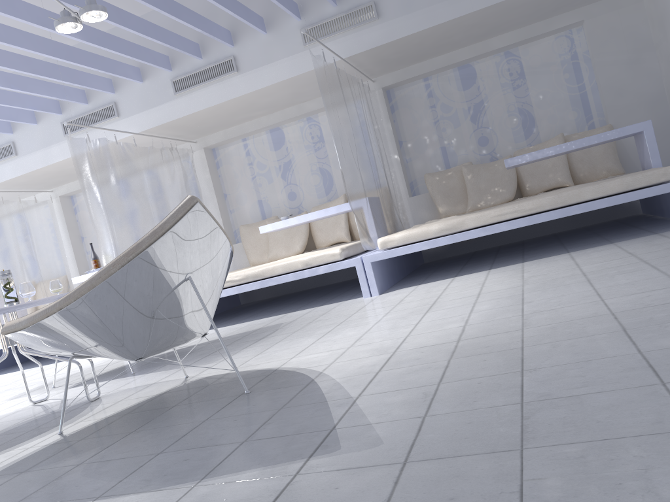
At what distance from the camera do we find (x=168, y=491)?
1331mm

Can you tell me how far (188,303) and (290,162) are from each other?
458 centimetres

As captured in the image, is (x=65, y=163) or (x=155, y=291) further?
(x=65, y=163)

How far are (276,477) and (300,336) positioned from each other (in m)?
1.90

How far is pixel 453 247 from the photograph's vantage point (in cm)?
598

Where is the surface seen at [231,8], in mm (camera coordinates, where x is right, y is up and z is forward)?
(-838, 1958, 4687)

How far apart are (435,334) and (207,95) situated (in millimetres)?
4075

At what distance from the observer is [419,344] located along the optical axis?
2.21 metres

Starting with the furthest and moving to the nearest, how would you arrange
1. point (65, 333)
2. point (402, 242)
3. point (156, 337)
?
point (402, 242) > point (156, 337) > point (65, 333)

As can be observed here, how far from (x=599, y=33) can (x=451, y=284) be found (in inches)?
128

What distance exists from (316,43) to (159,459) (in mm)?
4355

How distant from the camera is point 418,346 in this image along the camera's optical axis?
219cm

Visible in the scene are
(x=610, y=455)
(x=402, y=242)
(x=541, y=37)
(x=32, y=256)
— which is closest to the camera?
(x=610, y=455)

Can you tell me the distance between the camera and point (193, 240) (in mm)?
2159

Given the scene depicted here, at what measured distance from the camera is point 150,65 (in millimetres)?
5736

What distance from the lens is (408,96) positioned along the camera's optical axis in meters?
6.17

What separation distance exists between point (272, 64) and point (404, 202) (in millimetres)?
1931

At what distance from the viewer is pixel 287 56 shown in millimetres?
5288

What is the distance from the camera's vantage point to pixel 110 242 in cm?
500

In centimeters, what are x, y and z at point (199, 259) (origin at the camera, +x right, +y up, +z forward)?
(-52, -3, 223)

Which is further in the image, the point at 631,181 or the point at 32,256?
the point at 32,256

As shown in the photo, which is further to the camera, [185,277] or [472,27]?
[472,27]

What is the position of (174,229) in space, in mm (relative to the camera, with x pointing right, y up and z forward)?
(-572, 76, 2067)
